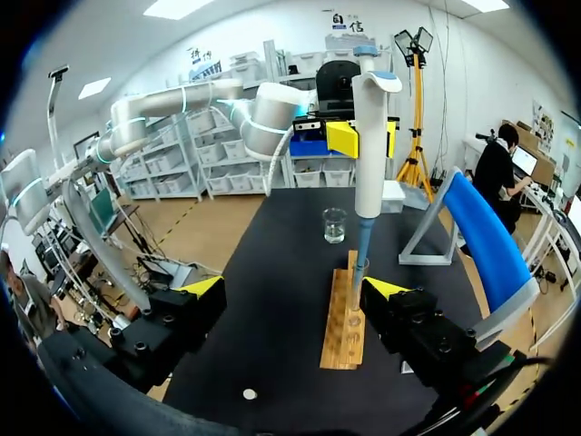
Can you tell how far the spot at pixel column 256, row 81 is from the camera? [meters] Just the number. 1.573
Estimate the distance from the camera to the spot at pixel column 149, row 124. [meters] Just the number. 2.008
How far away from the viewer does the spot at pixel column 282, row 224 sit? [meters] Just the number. 0.647
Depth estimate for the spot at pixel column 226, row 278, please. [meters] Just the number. 0.479
